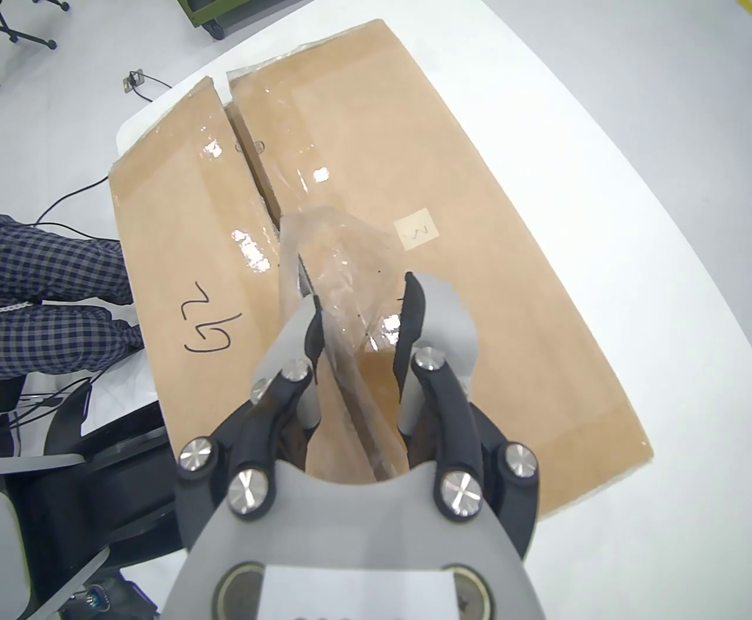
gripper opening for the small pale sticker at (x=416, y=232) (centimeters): 2.1
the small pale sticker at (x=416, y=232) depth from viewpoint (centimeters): 15.3
